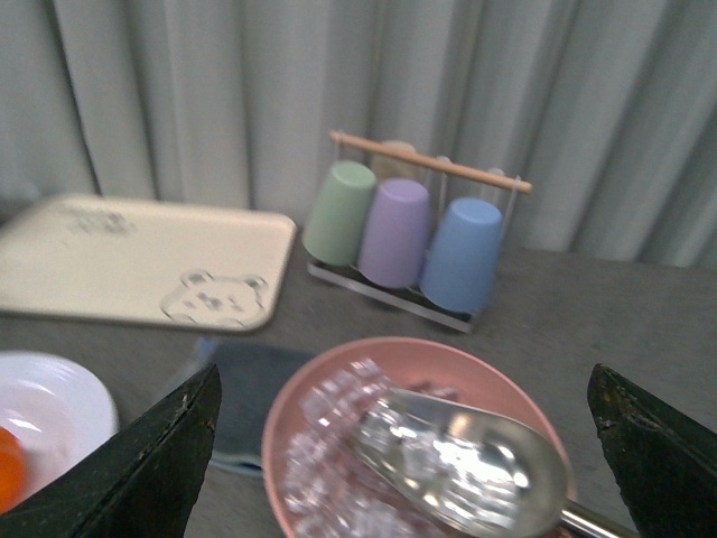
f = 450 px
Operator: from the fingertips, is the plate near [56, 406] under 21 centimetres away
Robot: no
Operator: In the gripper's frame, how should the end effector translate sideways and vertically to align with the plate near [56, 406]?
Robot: left by 27.3 centimetres and down by 22.4 centimetres
